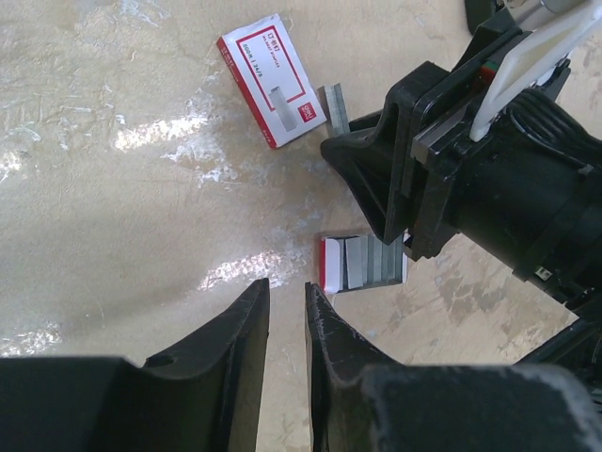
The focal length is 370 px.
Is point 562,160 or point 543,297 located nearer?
point 562,160

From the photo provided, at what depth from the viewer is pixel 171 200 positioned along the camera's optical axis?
20.8cm

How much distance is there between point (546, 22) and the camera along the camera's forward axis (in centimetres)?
9.5

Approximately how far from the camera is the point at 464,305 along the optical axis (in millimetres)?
323

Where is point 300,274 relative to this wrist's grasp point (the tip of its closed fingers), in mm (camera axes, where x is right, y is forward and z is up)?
(4, 100, -6)

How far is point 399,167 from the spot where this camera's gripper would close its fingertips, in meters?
0.07

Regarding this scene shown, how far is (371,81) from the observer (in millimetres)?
258

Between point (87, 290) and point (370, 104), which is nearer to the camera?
point (87, 290)

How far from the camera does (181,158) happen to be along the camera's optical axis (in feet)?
0.68

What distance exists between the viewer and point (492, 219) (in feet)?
0.47

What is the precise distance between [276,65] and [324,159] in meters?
0.06

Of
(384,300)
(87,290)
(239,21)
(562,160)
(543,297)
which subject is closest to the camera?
(562,160)

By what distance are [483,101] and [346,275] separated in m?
0.16

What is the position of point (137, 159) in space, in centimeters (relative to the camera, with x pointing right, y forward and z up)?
(-9.2, 19.8, 3.8)

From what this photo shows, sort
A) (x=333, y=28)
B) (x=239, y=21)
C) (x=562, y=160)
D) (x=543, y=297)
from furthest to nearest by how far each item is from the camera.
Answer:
(x=543, y=297)
(x=333, y=28)
(x=239, y=21)
(x=562, y=160)

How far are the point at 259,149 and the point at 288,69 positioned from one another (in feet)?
0.17

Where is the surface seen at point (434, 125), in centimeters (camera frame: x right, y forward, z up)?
(4.4, 12.5, 3.5)

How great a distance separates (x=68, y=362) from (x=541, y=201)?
5.73 inches

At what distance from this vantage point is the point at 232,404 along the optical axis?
0.209 ft

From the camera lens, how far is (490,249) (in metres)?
0.15

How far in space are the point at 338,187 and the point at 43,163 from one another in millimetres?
170

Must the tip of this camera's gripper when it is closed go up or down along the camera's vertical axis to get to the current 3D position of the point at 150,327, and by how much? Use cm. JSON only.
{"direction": "down", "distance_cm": 3.2}

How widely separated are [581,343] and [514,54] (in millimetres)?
415

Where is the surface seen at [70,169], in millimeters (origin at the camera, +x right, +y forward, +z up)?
(-121, 185, 30)

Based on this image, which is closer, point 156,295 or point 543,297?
point 156,295

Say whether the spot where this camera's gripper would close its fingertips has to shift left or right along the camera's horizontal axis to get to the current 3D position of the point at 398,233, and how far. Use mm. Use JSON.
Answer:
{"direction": "right", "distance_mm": 58}

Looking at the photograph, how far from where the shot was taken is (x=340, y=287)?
0.25m
